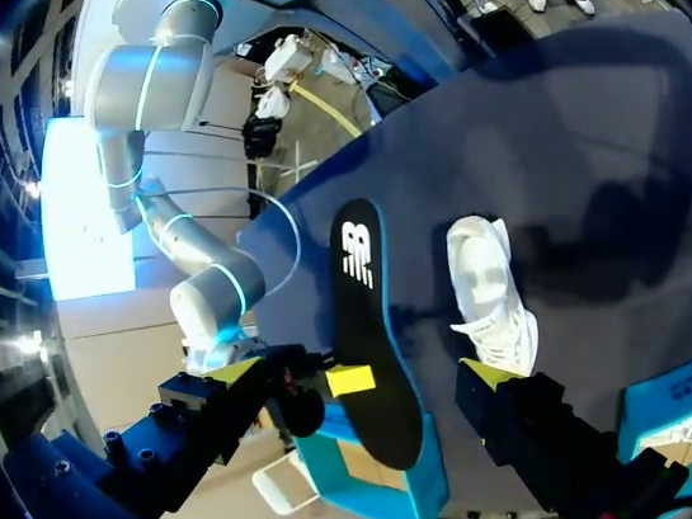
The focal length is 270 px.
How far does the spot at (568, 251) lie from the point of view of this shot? 12.2 inches.
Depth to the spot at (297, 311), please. 30.6 inches.
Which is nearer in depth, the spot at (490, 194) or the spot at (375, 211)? The spot at (375, 211).
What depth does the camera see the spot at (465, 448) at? 16.9 inches.
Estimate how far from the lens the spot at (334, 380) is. 8.6 inches.
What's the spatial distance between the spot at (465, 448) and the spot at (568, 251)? 17.6 inches.
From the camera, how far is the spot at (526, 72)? 12.2 inches.
